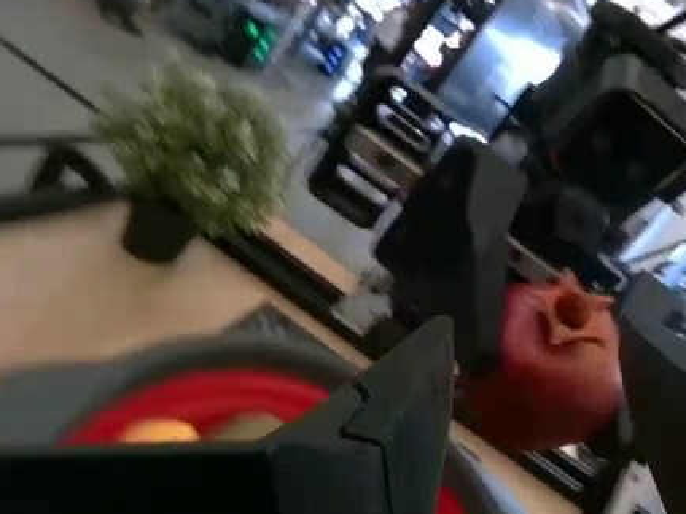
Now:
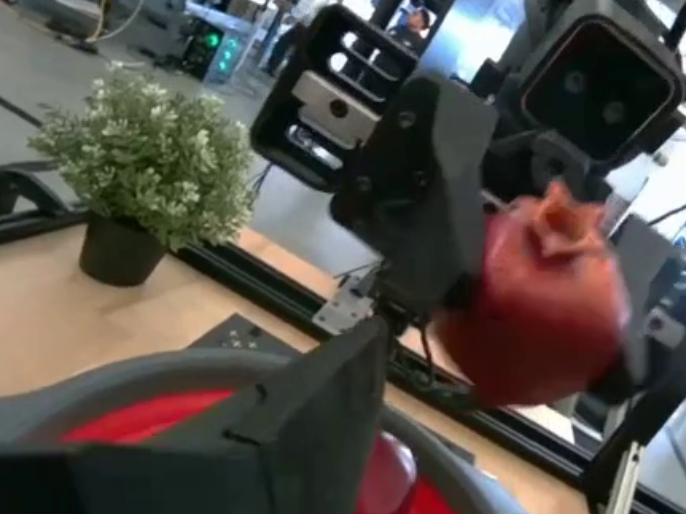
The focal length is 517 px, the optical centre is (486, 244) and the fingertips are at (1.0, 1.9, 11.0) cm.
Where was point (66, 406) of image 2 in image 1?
[131, 373]
